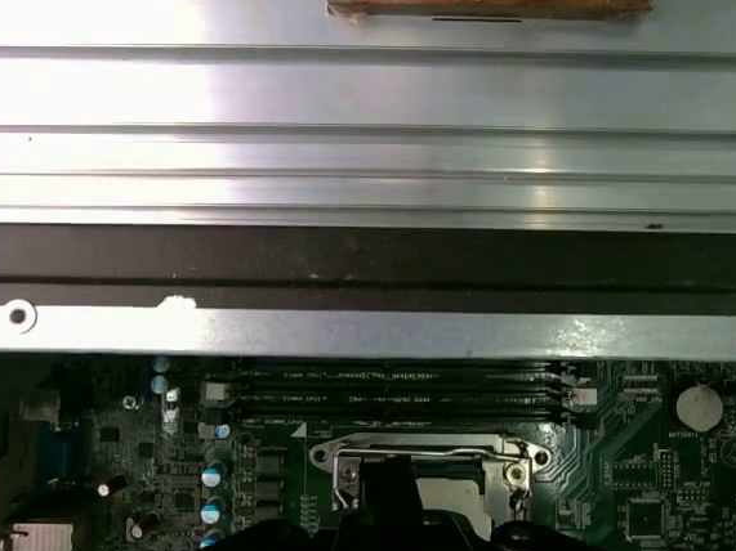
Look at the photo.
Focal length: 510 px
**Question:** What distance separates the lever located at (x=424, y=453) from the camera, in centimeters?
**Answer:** Around 21.3 cm.

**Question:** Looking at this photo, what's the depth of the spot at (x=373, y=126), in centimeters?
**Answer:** Approximately 25.9 cm.

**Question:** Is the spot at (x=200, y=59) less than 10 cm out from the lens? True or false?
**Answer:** False

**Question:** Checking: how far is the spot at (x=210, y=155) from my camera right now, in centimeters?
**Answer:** Depth: 25.7 cm.

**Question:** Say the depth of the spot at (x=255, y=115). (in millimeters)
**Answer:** About 256 mm.

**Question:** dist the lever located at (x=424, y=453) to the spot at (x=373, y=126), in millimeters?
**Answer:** That's roughly 158 mm.

